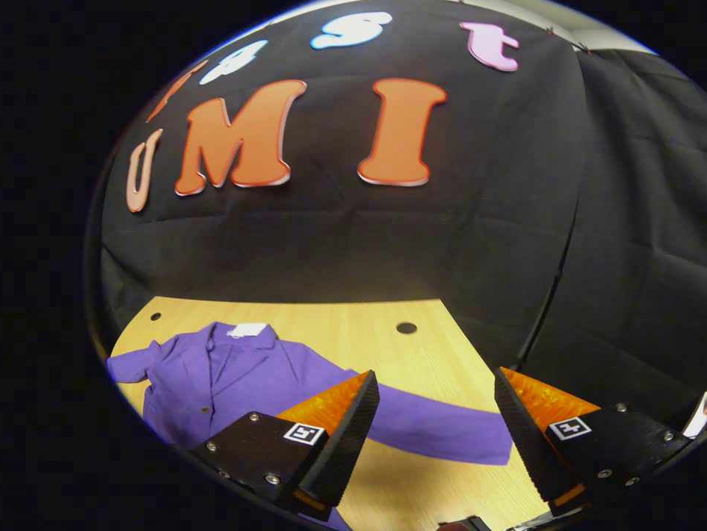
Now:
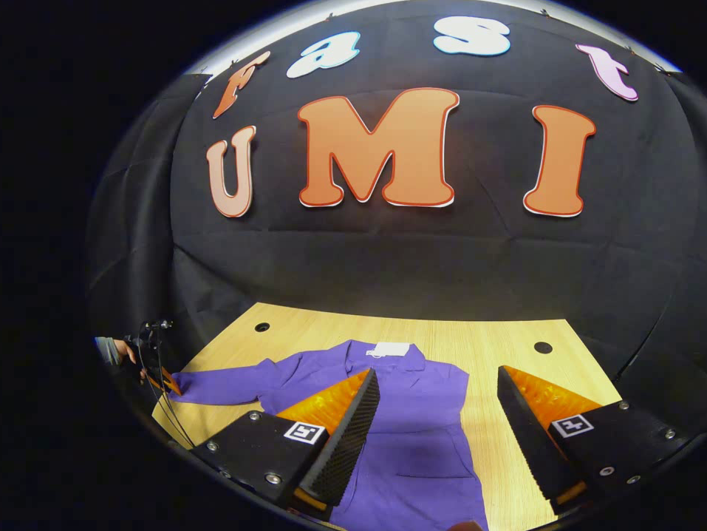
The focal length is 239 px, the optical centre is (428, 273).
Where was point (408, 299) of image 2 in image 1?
[266, 281]
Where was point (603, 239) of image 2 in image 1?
[461, 208]
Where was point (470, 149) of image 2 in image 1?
[307, 128]
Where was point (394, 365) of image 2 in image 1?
[248, 344]
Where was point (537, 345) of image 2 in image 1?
[400, 326]
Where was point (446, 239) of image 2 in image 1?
[287, 216]
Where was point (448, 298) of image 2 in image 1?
[301, 279]
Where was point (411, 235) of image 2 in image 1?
[258, 215]
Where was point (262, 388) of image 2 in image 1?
[149, 366]
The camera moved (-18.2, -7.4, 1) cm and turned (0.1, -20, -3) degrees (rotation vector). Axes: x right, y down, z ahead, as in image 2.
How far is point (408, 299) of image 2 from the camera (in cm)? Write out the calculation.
Match in image 1: (266, 281)
Lens distortion: too large to triangulate
Estimated depth ≈ 67.2 cm
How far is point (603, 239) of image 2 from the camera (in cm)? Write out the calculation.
Match in image 1: (461, 208)
Lens distortion: too large to triangulate
Estimated depth ≈ 50.6 cm
